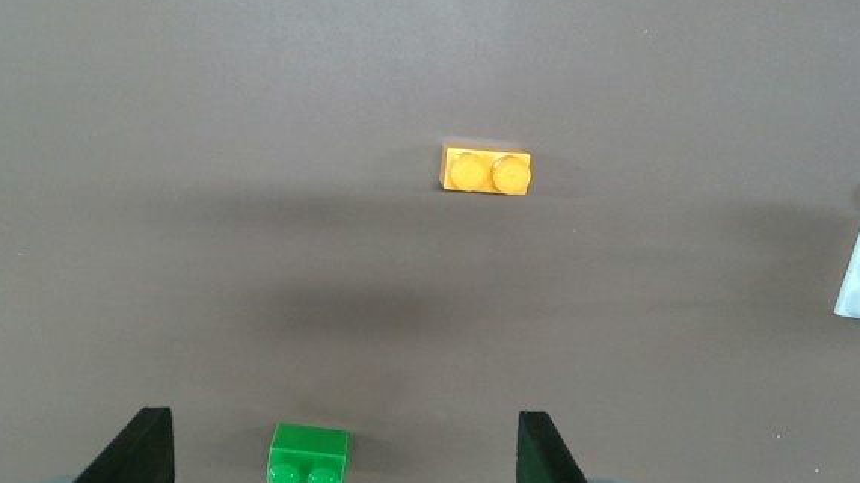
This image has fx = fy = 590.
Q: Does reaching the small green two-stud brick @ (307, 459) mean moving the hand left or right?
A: I'd say left.
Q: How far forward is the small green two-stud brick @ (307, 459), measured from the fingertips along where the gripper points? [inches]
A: Around 11.6 in forward.
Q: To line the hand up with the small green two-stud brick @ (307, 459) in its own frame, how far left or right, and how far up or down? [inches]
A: Shift 2.1 in left and 6.8 in down.
